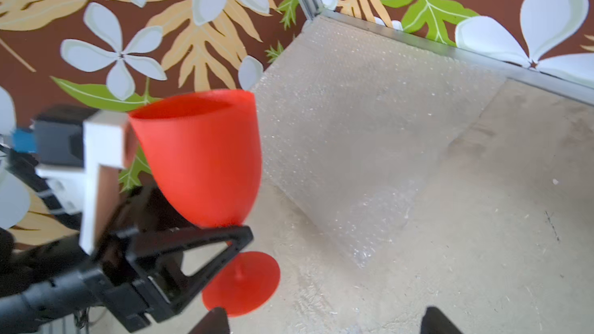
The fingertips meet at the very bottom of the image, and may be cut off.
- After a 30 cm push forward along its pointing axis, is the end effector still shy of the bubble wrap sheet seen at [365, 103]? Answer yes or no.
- Yes.
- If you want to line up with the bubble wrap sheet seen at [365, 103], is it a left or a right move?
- Right.
